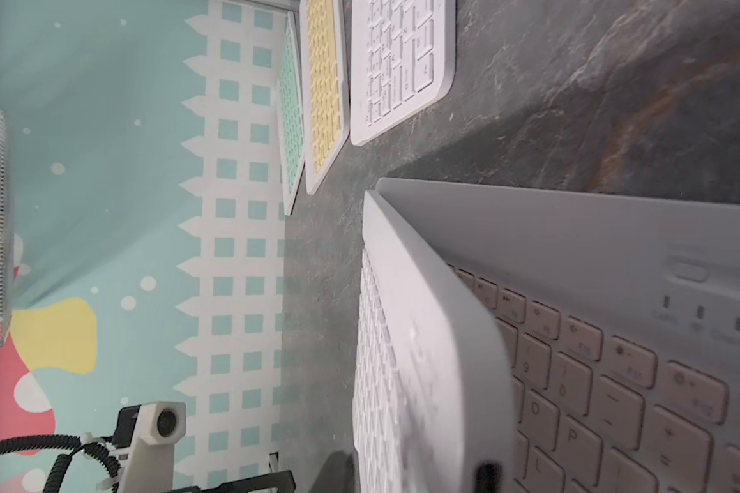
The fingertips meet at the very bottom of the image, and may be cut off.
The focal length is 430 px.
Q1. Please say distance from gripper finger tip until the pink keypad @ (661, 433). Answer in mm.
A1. 68 mm.

